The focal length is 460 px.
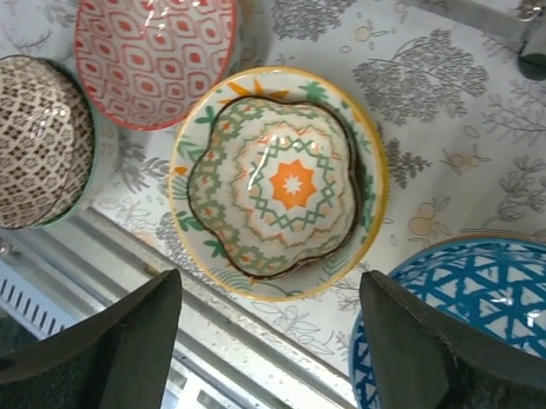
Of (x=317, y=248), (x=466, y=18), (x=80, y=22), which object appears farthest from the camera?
(x=80, y=22)

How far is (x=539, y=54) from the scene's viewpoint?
225 mm

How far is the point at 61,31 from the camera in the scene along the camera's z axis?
1.227 feet

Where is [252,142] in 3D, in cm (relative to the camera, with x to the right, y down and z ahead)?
(-1.2, -3.7, 27.4)

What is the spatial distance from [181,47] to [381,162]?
18.1cm

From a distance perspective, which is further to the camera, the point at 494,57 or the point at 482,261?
the point at 494,57

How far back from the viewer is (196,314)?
1.109 ft

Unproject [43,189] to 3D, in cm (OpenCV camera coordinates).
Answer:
(-14.6, -1.0, 29.0)

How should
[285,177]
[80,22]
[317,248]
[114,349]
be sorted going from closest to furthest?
[114,349], [317,248], [285,177], [80,22]

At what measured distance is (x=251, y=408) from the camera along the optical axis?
1.063ft

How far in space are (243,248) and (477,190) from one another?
13.7 centimetres

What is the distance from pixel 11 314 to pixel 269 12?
13.56 inches

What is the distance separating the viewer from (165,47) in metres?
0.324

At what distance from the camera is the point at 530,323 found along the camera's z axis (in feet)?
0.715

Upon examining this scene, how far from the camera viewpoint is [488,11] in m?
0.187

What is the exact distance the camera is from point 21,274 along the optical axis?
0.405 metres

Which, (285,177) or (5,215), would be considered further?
(5,215)

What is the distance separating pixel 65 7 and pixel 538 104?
353 mm

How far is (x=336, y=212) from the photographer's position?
25.7 centimetres

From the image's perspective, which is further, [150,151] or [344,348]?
[150,151]

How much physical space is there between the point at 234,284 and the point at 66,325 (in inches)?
6.71

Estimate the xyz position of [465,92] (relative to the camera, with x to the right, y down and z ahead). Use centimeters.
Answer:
(10.9, -6.4, 26.1)

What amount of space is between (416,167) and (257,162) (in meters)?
0.095
